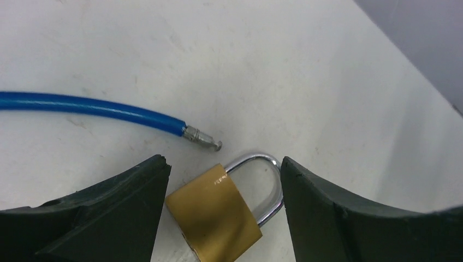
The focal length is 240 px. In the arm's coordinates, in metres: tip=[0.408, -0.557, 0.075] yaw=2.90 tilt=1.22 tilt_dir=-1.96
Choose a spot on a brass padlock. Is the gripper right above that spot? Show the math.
Brass padlock: pixel (208, 207)
Where the gripper would land: (206, 168)
Error right in the picture ≈ 0.002 m
Error up in the picture ≈ -0.028 m
Picture right, in the arm's axes = (cos(yaw), sin(yaw)) = (cos(2.90), sin(2.90)) = (-0.971, 0.239)
Picture up, in the arm's axes = (-sin(yaw), cos(yaw)) = (-0.239, -0.971)
Move = error right × picture right + error up × picture up = 0.002 × (-0.971, 0.239) + (-0.028) × (-0.239, -0.971) = (0.005, 0.028) m
Goal = tip + move = (0.408, -0.557) + (0.005, 0.028) = (0.413, -0.529) m
Distance to move = √(0.005² + 0.028²) = 0.028 m
Lined up (within 0.02 m)? 0.028 ≥ 0.02, so no
